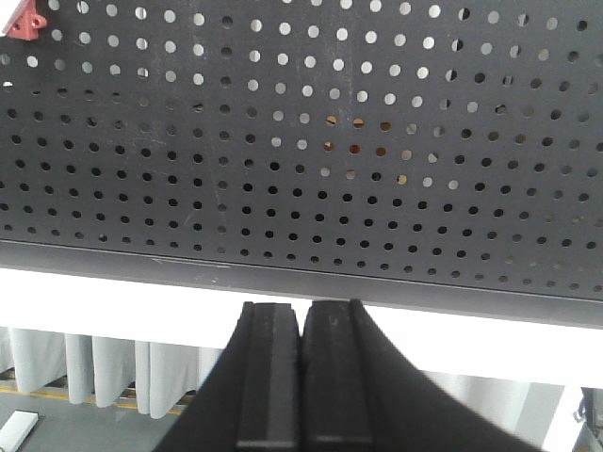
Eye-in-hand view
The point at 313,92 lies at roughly 275 mm from the camera.
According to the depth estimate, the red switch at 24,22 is 255 mm from the camera.
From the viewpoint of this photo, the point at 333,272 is 325 mm away.
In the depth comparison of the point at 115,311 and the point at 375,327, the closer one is the point at 375,327.
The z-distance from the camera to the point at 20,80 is 279 mm.
